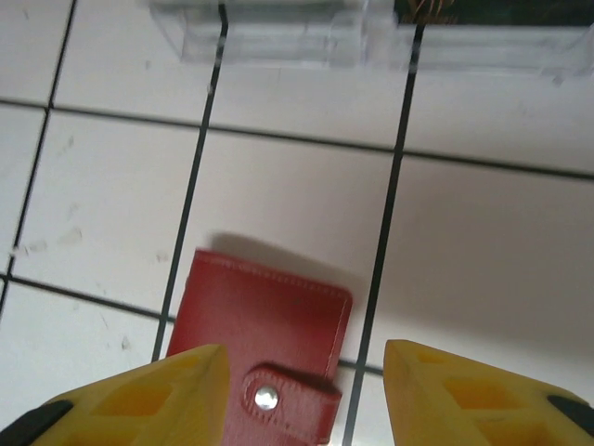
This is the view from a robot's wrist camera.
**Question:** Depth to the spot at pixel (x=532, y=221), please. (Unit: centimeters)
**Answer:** 15.7 cm

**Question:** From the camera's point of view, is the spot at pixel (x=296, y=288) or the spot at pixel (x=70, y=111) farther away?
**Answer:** the spot at pixel (x=70, y=111)

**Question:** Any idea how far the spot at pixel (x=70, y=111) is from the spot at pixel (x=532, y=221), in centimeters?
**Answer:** 24.6 cm

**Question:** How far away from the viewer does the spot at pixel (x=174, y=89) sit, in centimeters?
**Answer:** 19.7 cm

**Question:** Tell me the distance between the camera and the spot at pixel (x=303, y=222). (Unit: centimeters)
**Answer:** 17.6 cm

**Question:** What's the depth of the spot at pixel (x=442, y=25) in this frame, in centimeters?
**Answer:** 17.2 cm

